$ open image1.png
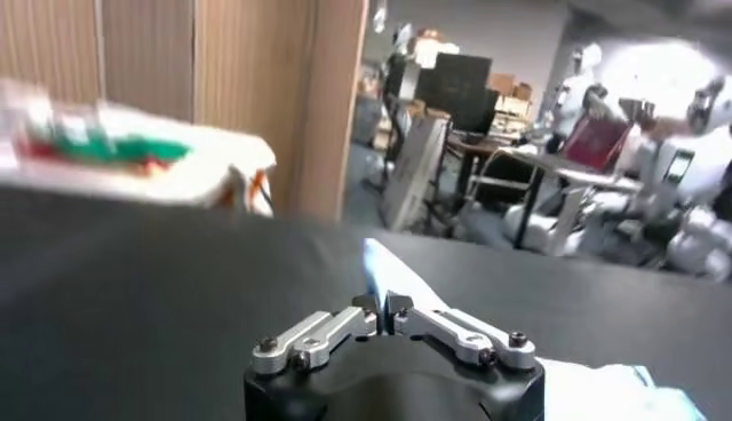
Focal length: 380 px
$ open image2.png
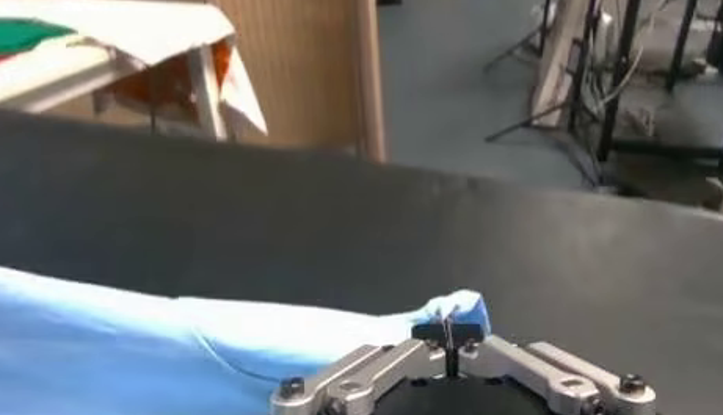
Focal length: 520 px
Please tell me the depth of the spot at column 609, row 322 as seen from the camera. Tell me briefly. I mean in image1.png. Maybe 0.44m.
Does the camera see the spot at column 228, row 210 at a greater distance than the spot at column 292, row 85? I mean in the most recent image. No.
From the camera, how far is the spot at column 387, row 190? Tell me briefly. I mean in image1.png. Somewhere near 3.19m.
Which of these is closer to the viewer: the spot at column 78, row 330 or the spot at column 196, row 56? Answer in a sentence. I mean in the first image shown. The spot at column 78, row 330 is the nearer one.
